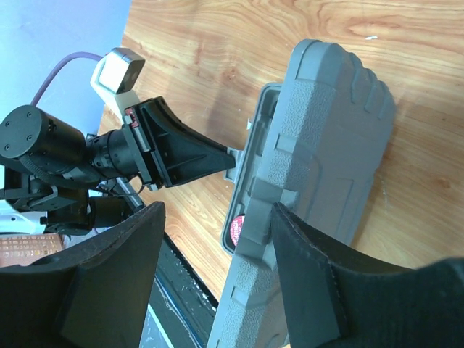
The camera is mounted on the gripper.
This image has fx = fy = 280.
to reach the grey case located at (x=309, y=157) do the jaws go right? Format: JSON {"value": true}
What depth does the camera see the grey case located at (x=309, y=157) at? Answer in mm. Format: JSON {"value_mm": 145}
